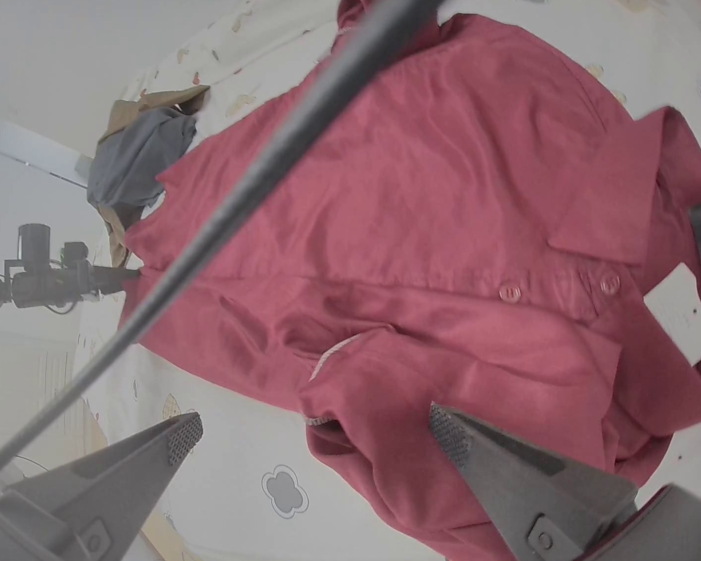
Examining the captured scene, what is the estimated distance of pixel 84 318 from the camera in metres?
0.62

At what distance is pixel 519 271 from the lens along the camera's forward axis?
135mm

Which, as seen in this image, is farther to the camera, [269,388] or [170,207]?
[170,207]

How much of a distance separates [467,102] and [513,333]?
0.16 metres

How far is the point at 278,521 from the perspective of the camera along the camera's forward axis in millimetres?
158

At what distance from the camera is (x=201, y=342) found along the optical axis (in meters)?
0.23

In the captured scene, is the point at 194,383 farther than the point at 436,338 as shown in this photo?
Yes

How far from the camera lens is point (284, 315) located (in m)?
0.18

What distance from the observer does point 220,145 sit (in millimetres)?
305

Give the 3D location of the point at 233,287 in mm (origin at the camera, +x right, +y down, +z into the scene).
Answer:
(-108, 6, 222)

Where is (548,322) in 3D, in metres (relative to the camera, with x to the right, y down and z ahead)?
(0.105, 0.020, 0.117)

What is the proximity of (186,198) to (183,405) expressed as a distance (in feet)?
0.98

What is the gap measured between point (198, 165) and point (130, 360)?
35.2cm

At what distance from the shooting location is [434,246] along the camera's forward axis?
16.3 centimetres

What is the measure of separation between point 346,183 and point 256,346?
0.15 meters

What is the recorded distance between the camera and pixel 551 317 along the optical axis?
11.8 centimetres

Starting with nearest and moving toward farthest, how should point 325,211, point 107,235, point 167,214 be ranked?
point 325,211, point 167,214, point 107,235

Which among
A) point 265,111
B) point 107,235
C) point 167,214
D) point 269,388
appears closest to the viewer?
point 269,388

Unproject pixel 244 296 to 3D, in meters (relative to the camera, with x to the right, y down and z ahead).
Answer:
(-0.092, 0.014, 0.212)

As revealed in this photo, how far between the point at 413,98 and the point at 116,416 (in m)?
0.68

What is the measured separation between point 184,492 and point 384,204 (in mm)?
388

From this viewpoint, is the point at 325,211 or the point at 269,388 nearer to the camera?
the point at 269,388

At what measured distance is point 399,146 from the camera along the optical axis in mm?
190
